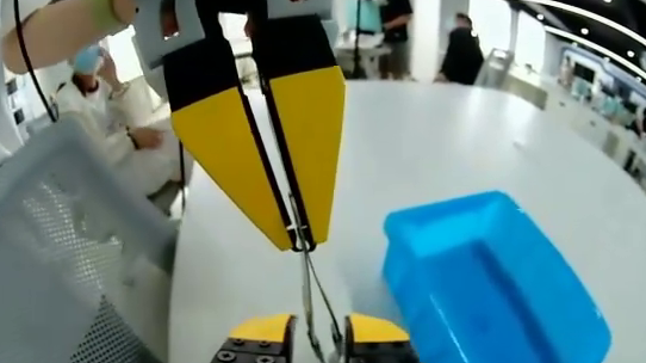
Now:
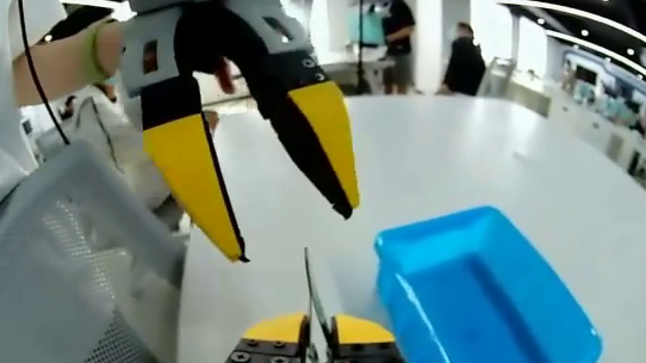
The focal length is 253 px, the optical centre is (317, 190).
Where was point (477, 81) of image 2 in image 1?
[474, 72]
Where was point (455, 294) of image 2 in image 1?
[463, 281]
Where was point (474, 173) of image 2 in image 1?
[476, 160]
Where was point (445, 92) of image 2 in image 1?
[442, 81]
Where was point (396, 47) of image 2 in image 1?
[393, 34]
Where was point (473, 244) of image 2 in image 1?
[480, 230]
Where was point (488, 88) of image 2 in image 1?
[485, 79]
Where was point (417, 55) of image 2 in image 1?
[414, 44]
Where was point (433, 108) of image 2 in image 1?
[430, 94]
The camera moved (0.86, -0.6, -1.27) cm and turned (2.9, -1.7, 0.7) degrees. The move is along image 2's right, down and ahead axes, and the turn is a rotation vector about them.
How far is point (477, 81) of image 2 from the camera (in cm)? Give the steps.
Match in image 1: (474, 72)
Lens distortion: too large to triangulate
Depth ≈ 137.8 cm
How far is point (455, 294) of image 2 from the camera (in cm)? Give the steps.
Match in image 1: (463, 281)
Lens distortion: too large to triangulate
Depth ≈ 17.9 cm
